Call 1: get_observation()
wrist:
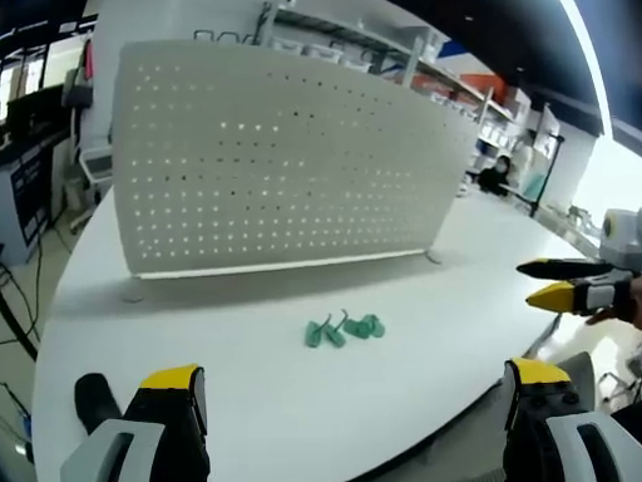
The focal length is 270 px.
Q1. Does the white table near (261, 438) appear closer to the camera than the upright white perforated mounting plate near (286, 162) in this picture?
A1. Yes.

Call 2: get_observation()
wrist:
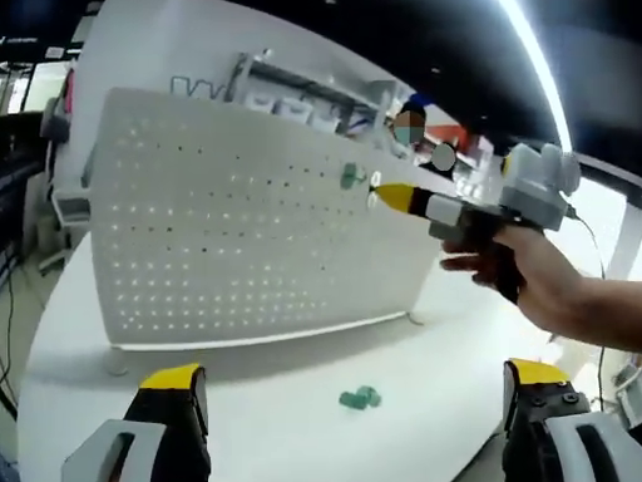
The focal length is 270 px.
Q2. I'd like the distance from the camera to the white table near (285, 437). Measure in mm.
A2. 278

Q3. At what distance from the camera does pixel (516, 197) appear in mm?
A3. 171

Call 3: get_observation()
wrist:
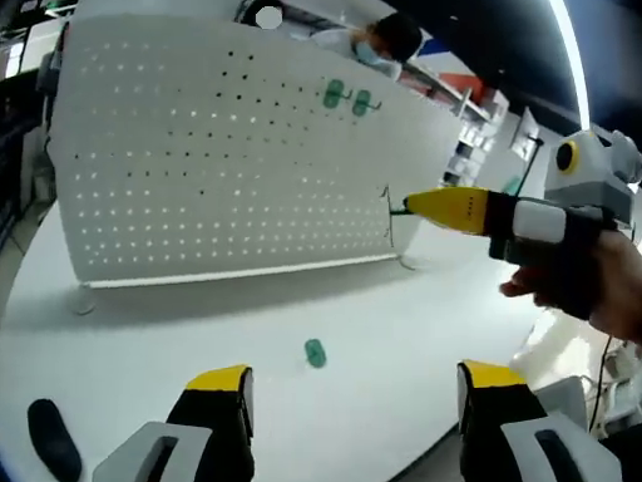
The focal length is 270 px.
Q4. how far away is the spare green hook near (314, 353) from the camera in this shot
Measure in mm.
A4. 345

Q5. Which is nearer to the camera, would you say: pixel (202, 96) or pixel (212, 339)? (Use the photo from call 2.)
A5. pixel (212, 339)

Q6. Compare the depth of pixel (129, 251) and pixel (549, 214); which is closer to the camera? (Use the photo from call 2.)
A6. pixel (549, 214)

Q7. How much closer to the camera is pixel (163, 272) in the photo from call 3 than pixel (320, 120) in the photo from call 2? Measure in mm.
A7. 1919

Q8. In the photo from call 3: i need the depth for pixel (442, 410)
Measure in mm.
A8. 298

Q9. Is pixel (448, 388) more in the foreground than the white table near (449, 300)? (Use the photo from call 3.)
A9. Yes.

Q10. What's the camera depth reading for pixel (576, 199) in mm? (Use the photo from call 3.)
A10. 117

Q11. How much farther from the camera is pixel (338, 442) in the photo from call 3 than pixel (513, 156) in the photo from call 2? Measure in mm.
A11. 65

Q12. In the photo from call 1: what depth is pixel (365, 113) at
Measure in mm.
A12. 396

